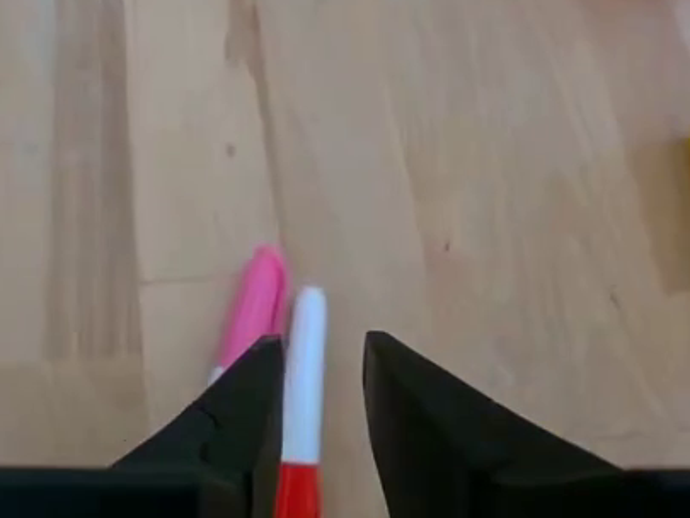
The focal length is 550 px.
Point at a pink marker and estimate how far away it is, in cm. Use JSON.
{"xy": [249, 307], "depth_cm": 16.3}
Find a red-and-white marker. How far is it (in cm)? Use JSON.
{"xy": [302, 428], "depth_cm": 14.7}
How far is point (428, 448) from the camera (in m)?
0.07
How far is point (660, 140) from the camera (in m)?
0.21
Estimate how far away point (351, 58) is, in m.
0.20
